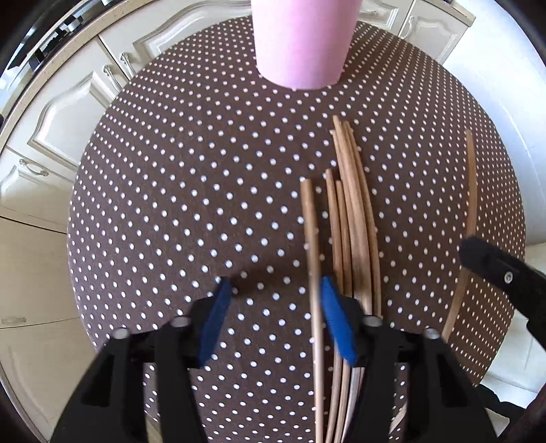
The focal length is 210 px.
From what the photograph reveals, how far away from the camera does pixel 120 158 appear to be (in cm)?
14.0

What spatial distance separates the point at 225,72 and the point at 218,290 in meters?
0.179

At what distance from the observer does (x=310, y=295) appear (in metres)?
0.122

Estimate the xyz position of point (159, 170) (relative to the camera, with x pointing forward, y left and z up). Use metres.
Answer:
(0.137, 0.087, 0.043)

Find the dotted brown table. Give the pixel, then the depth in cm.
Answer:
(177, 204), 13.3 cm

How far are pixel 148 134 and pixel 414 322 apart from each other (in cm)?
25.7

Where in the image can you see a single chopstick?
(472,190)

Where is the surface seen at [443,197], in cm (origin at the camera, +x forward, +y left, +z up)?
(12.8, -13.6, 2.5)

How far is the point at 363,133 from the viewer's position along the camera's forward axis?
0.445ft

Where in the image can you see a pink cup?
(303,44)

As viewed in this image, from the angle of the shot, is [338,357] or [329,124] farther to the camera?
[329,124]

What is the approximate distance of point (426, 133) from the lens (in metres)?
0.136

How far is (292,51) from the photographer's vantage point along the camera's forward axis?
106mm

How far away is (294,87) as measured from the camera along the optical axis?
0.468 feet

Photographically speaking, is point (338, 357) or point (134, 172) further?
point (134, 172)

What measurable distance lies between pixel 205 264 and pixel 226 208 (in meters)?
0.038

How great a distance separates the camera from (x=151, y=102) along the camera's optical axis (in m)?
0.145

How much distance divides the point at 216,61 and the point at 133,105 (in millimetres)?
93

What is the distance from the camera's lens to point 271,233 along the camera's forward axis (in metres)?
0.128
